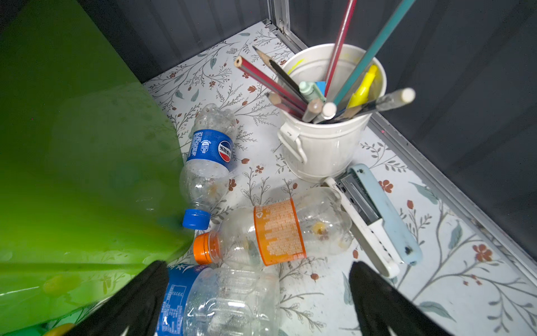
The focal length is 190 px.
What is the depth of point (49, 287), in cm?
14.5
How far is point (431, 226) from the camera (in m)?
0.199
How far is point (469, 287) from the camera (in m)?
0.174
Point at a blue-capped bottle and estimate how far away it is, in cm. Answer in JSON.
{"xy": [205, 170], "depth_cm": 22.7}
